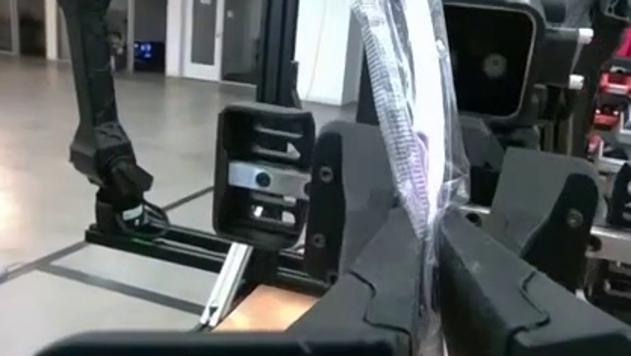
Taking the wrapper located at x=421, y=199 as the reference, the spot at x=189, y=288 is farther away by 2227 mm.
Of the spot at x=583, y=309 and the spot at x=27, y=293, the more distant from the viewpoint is the spot at x=27, y=293.
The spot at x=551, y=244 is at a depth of 135 mm.
